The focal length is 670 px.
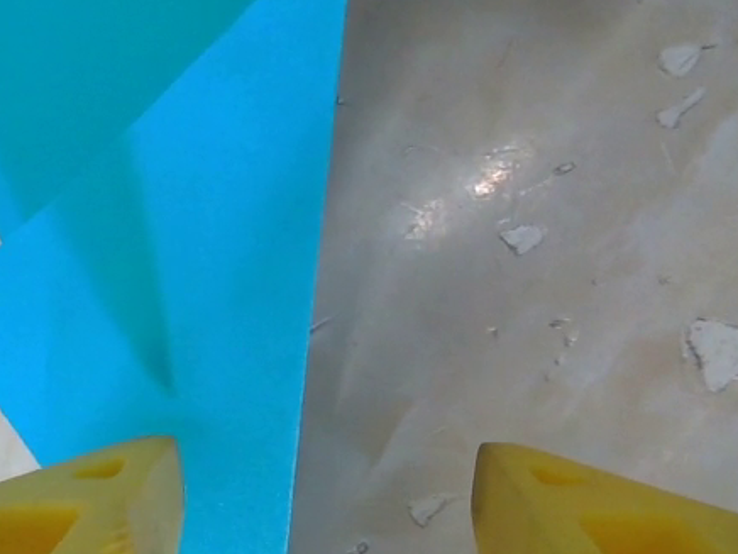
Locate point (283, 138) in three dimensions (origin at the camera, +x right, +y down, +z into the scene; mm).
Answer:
(-11, -18, 83)

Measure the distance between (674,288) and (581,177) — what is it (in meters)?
0.028

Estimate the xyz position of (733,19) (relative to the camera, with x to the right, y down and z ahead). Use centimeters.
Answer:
(7.3, -5.2, 13.4)

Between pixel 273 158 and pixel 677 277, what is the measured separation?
8.8 centimetres

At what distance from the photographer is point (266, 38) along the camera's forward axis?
80 millimetres

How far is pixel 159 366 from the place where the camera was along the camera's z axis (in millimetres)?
99

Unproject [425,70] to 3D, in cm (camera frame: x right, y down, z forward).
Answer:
(1.1, -4.2, 13.4)

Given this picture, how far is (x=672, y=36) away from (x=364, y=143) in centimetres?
6.5

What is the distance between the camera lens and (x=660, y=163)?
0.438 ft

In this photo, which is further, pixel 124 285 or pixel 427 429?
pixel 427 429

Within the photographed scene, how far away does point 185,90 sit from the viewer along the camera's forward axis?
86 mm

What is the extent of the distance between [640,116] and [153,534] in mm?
115

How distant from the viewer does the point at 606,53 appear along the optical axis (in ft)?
0.440

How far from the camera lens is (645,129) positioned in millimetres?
134

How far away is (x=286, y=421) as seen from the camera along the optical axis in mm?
98

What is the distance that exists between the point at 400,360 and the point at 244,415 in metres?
0.042

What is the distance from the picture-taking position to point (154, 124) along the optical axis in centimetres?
8.9

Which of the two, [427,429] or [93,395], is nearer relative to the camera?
[93,395]

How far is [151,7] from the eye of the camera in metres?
0.088

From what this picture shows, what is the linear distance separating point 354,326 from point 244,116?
0.059 m

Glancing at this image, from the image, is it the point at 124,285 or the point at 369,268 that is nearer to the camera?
the point at 124,285
